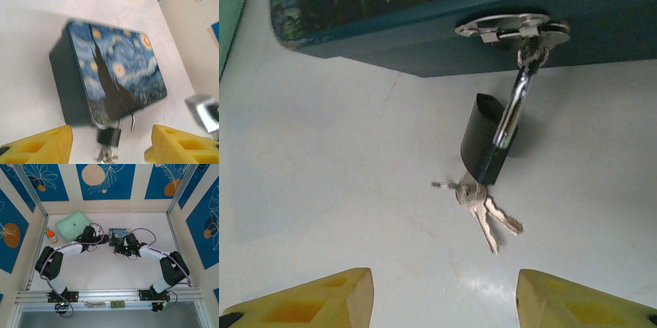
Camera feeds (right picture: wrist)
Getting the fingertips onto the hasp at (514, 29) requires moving 1.6 cm to the right, 7.2 cm up and 1.0 cm forward.
